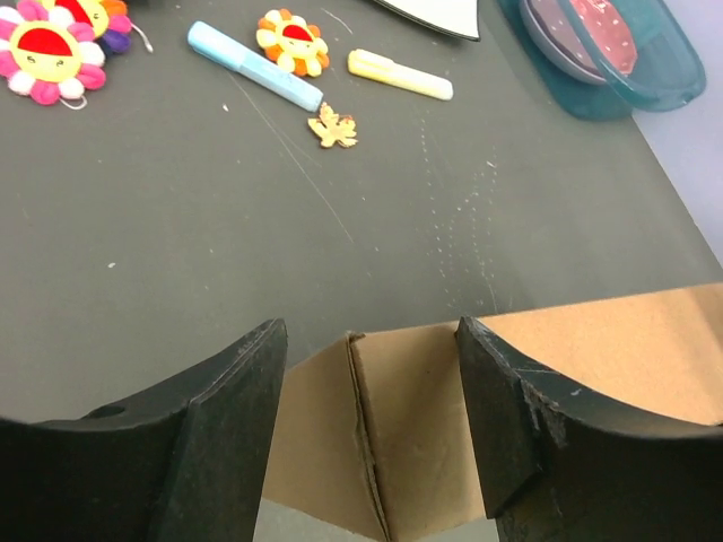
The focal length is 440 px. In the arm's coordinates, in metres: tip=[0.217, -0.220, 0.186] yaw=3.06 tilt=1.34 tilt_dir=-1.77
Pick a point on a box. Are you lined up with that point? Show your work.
Box: pixel (373, 456)
Spot straight below the gripper: (370, 328)
Offset right in the picture ≈ -0.002 m
Offset up in the picture ≈ -0.040 m
Picture right, in the arm's axes = (cos(yaw), sin(yaw)) = (cos(3.06), sin(3.06)) = (-0.997, 0.082)
Picture up, in the arm's axes = (-sin(yaw), cos(yaw)) = (-0.082, -0.997)
Move = offset right · picture right + offset up · picture up = -0.002 · (-0.997, 0.082) + (-0.040) · (-0.082, -0.997) = (0.005, 0.040) m
Goal = tip + move = (0.217, -0.220) + (0.005, 0.040) = (0.222, -0.180) m
Distance to move = √(0.005² + 0.040²) = 0.040 m
Lined up (within 0.02 m)? 0.040 ≥ 0.02, so no
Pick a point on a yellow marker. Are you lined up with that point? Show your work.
Yellow marker: pixel (367, 64)
Spot straight below the gripper: (370, 328)
Offset right in the picture ≈ 0.063 m
Offset up in the picture ≈ 0.321 m
Picture right, in the arm's axes = (cos(yaw), sin(yaw)) = (cos(3.06), sin(3.06)) = (-0.997, 0.082)
Picture up, in the arm's axes = (-sin(yaw), cos(yaw)) = (-0.082, -0.997)
Move = offset right · picture right + offset up · picture up = 0.063 · (-0.997, 0.082) + 0.321 · (-0.082, -0.997) = (-0.089, -0.315) m
Goal = tip + move = (0.217, -0.220) + (-0.089, -0.315) = (0.128, -0.535) m
Distance to move = √((-0.089)² + (-0.315)²) = 0.327 m
Lined up (within 0.02 m)? 0.327 ≥ 0.02, so no
